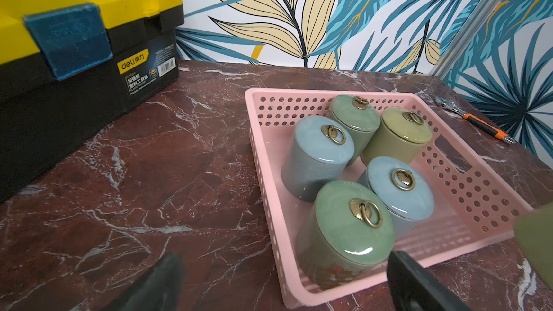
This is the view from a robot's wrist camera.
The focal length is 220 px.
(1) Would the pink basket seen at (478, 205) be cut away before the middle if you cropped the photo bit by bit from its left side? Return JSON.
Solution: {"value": "no"}
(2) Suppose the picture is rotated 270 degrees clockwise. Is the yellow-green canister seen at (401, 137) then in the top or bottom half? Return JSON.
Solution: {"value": "top"}
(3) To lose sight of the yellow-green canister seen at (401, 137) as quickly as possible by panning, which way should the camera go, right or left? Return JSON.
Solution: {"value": "left"}
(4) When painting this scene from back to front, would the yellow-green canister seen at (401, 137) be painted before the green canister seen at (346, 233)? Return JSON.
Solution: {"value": "yes"}
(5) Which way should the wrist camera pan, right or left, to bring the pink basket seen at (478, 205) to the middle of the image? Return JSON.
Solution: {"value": "right"}
